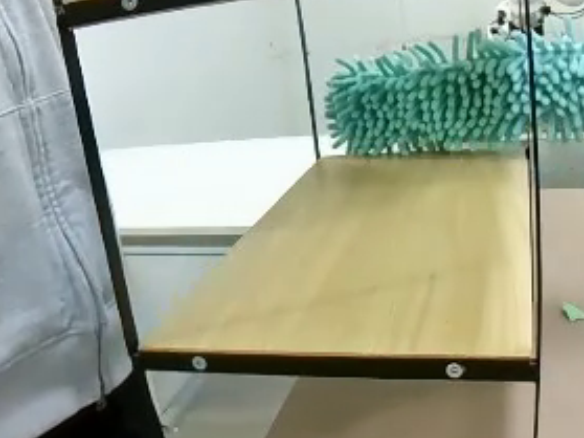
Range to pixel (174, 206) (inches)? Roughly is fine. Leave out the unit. 49
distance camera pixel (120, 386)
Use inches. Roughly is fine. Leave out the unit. 27
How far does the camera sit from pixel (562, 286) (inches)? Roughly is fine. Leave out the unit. 30
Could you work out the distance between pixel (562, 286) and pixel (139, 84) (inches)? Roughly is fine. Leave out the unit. 70
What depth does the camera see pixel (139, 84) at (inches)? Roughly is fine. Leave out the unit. 90
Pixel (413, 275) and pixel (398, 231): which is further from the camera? pixel (398, 231)
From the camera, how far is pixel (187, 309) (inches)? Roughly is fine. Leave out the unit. 17
